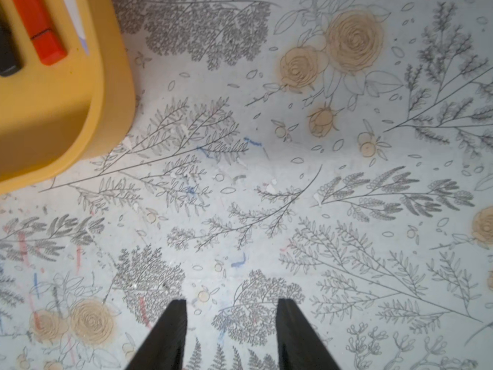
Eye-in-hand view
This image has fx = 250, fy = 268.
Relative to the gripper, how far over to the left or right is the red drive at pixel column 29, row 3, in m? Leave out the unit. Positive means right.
-0.145
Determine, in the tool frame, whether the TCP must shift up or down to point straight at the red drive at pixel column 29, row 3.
up
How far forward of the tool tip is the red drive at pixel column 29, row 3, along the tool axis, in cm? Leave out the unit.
14.1
